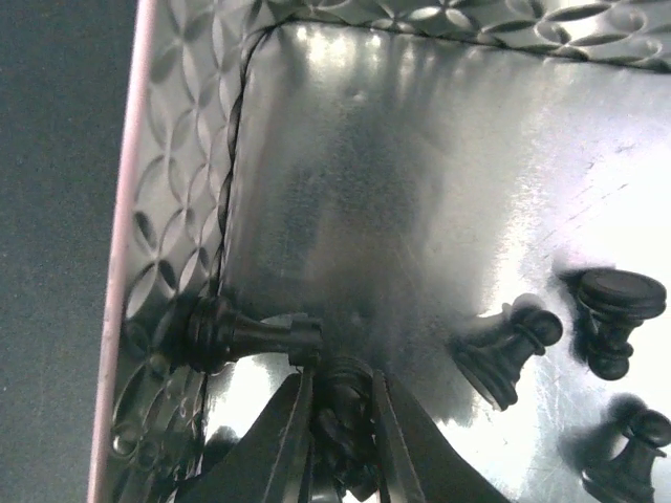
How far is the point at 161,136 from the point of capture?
0.203 feet

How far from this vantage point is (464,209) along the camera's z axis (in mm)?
96

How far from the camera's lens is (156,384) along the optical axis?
0.076m

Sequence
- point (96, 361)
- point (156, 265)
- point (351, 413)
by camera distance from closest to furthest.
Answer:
point (156, 265) < point (351, 413) < point (96, 361)

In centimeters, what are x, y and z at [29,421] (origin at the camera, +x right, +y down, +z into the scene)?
(-8.5, 4.8, 11.5)

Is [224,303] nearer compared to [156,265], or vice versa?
[156,265]

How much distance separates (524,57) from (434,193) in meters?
0.036

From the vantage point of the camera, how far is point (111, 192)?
0.104m

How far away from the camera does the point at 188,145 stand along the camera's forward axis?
0.237ft

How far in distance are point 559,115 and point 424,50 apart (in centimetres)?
3.4

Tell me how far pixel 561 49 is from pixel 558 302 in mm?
56

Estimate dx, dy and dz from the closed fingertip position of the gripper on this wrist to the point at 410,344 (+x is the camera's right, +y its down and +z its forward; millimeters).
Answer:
(17, -11, 6)

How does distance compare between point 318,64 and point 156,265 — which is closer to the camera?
point 156,265

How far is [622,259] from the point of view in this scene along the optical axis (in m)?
0.095

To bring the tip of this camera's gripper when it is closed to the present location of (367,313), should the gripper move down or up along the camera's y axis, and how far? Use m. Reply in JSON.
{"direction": "up", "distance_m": 0.018}

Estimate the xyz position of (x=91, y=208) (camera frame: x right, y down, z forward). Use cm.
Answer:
(-6.2, -1.2, 10.5)

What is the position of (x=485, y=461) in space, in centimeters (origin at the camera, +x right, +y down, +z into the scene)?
(4.0, 5.4, 10.4)

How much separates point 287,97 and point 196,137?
1.15 inches

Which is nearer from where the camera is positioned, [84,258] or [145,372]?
[145,372]

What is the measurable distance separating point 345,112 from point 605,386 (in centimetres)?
9.1

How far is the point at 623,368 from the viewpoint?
3.60 inches

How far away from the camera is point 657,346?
0.318 feet

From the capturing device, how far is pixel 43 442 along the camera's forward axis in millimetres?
115

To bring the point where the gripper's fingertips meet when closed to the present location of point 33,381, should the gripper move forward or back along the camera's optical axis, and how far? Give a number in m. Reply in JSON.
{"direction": "forward", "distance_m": 0.017}

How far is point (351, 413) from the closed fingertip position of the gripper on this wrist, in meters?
0.007

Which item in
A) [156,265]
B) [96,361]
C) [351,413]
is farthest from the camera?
[96,361]
